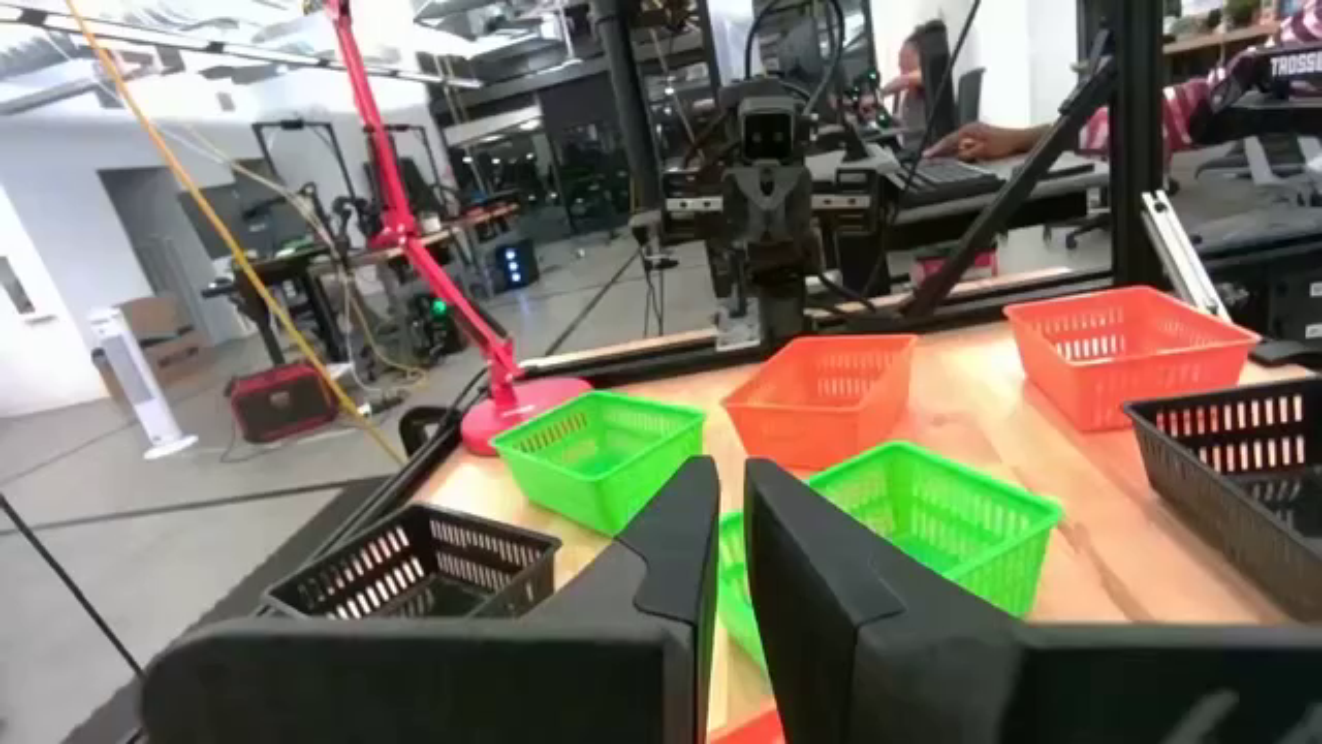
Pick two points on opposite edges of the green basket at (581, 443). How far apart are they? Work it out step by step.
Physical span ~ 14.0 cm
Edges: (531, 501), (679, 407)
Span in the image = sqrt((679 - 531)**2 + (501 - 407)**2) = 175 px
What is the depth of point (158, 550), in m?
2.562
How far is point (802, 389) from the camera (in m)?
0.619
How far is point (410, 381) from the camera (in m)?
3.984
